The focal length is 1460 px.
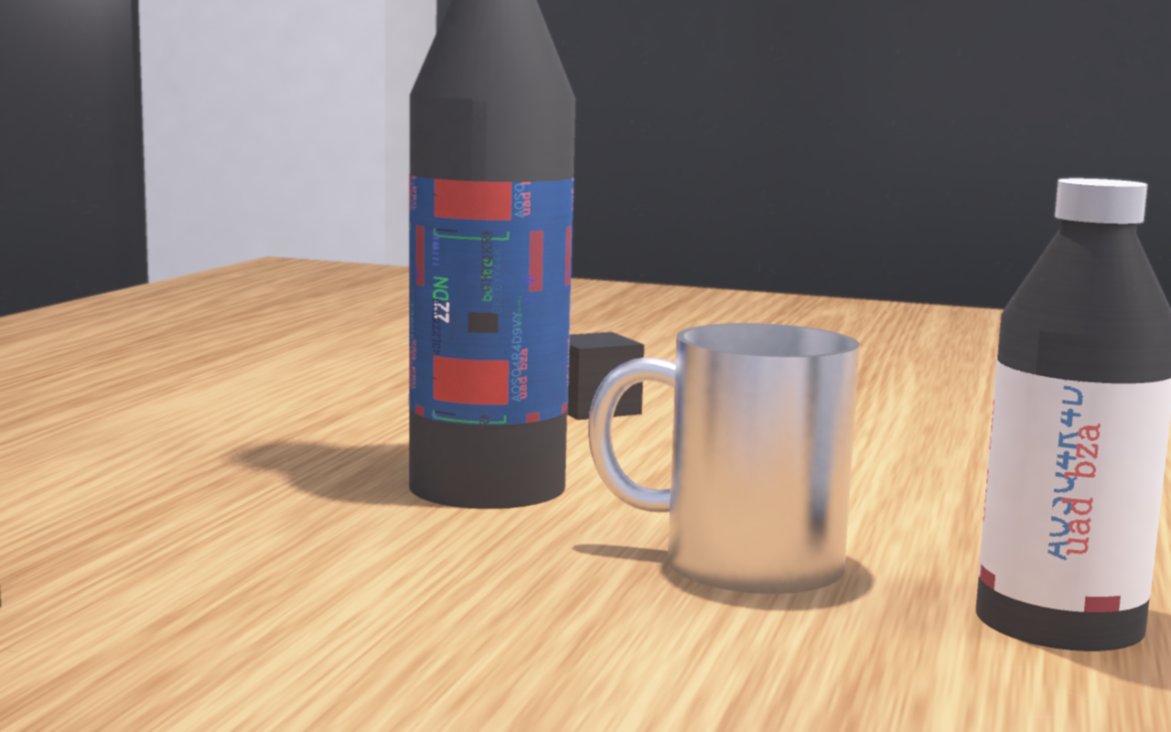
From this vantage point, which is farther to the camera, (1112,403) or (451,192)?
(451,192)

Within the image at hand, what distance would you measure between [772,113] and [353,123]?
1332mm

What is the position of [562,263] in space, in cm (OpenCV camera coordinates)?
(-1.1, -4.7, 67.0)

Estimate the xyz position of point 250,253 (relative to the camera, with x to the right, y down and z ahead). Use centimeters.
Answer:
(-71.8, -24.0, 312.4)

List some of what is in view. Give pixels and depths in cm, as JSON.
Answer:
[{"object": "mug", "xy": [747, 453], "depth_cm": 56.4}]

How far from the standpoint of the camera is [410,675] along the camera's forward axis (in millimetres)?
489

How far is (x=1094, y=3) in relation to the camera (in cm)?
417.4

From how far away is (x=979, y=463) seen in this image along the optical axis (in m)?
0.774

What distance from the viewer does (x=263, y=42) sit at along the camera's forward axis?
118.94 inches

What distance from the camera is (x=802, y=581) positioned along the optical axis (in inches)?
22.68

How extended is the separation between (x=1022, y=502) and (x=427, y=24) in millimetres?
2762

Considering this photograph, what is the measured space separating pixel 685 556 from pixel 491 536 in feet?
0.305

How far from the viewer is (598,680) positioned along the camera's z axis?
0.489 m

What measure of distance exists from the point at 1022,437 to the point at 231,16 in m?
2.767

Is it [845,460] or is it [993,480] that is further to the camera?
[845,460]

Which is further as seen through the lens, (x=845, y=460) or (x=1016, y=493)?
(x=845, y=460)

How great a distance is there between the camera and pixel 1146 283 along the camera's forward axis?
1.678 feet

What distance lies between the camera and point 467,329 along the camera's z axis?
25.80 inches
